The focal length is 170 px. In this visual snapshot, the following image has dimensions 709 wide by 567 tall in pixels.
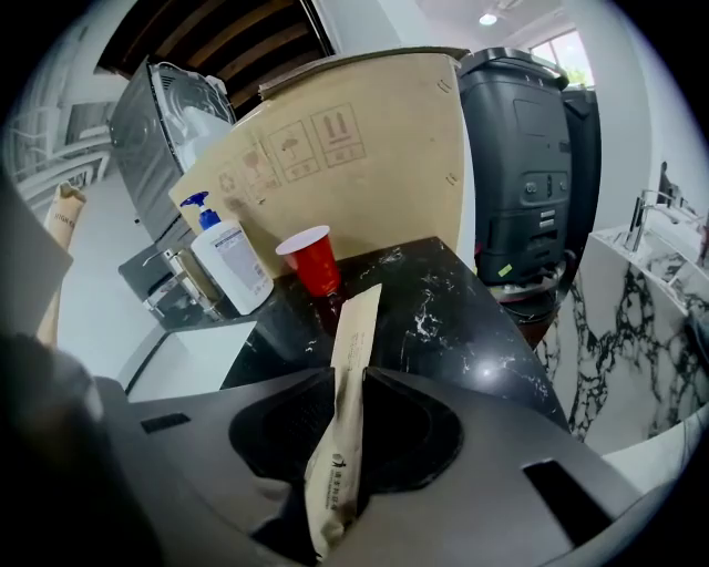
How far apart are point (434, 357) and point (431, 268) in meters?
0.12

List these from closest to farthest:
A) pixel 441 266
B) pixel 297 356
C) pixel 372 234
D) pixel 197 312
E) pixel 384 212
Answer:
pixel 297 356 → pixel 441 266 → pixel 384 212 → pixel 372 234 → pixel 197 312

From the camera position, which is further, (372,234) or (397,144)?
(372,234)

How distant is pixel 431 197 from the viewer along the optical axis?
21.3 cm

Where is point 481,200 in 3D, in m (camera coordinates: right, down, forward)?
(0.491, -0.317, 0.508)

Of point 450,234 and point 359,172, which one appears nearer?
point 359,172

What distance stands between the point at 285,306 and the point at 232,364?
0.11 metres

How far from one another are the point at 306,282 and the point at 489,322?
0.660 feet

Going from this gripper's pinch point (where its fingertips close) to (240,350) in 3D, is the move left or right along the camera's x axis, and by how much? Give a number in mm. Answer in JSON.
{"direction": "left", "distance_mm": 141}

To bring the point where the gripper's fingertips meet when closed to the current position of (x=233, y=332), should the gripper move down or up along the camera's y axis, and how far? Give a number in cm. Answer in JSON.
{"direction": "down", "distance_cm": 2.4}

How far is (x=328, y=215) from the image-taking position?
239mm

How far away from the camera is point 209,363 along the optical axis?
184 mm

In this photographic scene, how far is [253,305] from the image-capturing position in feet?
0.82

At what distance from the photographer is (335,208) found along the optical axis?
0.23 meters

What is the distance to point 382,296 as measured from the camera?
0.604 feet

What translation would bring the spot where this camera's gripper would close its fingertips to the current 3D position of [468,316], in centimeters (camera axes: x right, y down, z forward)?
(10.6, -2.5, 1.9)

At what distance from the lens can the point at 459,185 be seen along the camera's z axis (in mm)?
197

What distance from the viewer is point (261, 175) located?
0.20 meters

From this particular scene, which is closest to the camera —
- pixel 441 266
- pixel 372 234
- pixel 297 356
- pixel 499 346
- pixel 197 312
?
pixel 499 346

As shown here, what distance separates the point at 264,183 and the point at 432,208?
0.25m

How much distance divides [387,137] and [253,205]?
8.53 inches

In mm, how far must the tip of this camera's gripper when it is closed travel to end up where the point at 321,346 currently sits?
56

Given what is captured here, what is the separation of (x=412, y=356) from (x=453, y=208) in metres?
0.23

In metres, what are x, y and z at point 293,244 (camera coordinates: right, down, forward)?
(-0.078, -0.052, 0.207)

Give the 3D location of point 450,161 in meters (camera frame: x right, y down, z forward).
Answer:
(0.130, -0.164, 0.175)

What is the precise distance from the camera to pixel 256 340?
0.19 m
